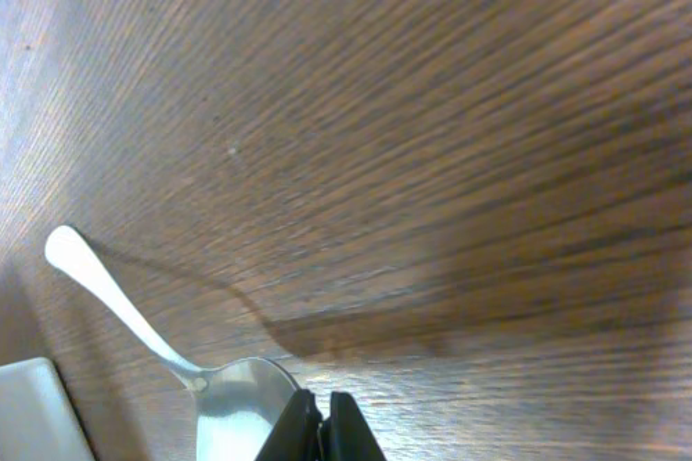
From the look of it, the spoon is 14.9 centimetres from the camera.
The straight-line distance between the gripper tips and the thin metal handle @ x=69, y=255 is 17.5 centimetres.
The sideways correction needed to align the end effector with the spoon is 2.6 centimetres to the left.
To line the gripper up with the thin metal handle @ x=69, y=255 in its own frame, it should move 12.2 centimetres to the left and 2.2 centimetres down.
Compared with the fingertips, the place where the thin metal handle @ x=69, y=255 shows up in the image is higher.
